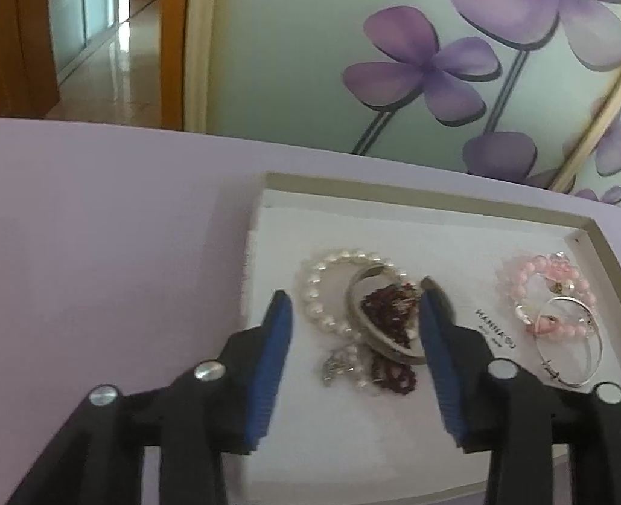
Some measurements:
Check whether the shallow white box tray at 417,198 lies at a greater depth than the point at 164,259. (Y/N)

Y.

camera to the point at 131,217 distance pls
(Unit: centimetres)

22.2

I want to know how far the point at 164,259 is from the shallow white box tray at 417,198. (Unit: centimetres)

17.4

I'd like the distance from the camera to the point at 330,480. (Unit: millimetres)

151

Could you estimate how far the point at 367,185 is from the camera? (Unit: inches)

9.6

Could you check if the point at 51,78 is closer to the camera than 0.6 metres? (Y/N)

N.

